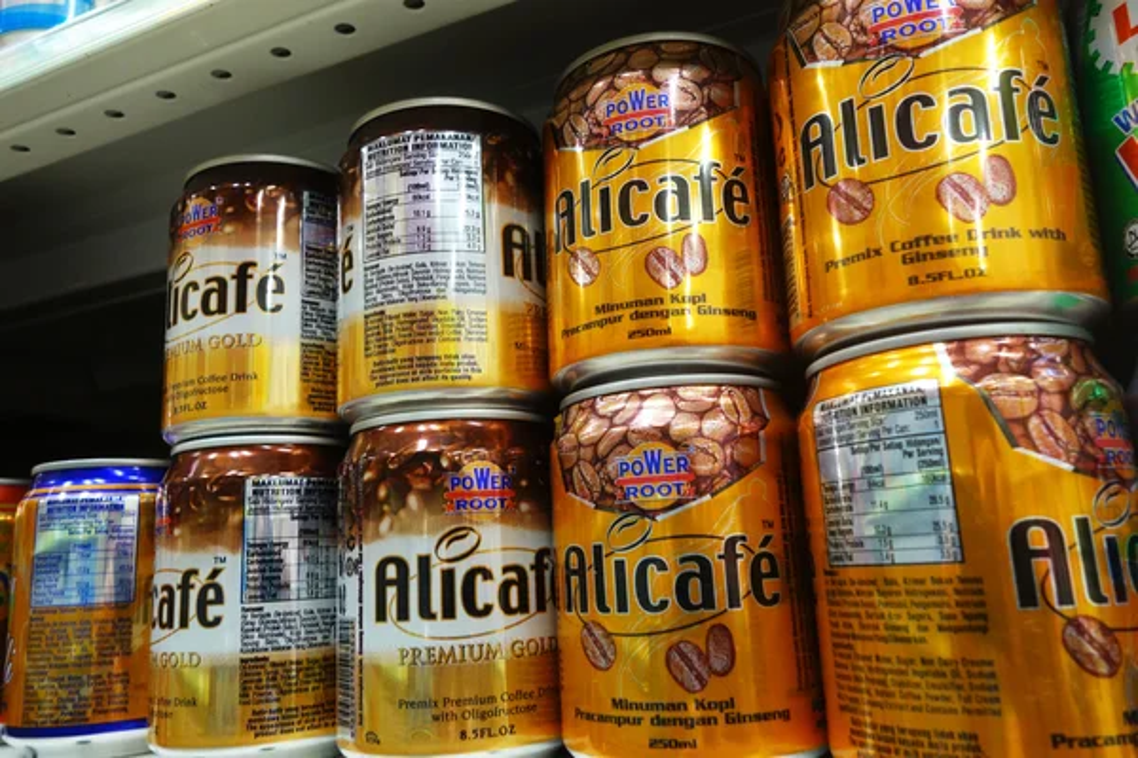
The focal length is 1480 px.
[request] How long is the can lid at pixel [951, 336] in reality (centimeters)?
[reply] Around 6.0cm
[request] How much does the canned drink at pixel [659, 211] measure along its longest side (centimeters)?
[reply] Around 8.1cm
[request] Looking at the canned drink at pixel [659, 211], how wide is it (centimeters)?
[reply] Around 5.5cm
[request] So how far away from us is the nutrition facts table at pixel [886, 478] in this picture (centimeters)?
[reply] Around 31.6cm
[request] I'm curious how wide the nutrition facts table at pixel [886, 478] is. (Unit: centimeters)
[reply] Around 2.8cm
